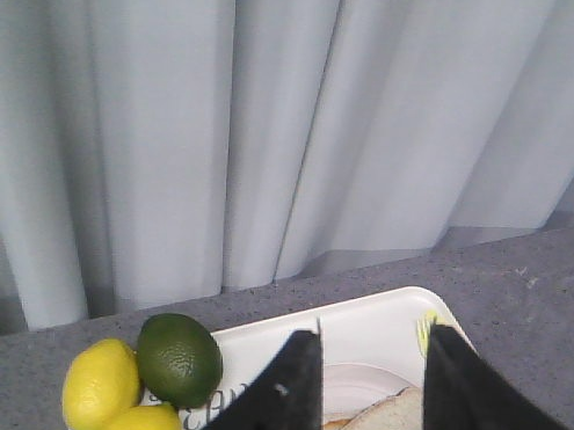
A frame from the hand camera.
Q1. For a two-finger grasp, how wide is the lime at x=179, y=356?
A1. About 6.6 cm

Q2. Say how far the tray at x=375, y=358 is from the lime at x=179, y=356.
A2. About 19.7 cm

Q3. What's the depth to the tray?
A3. About 57.1 cm

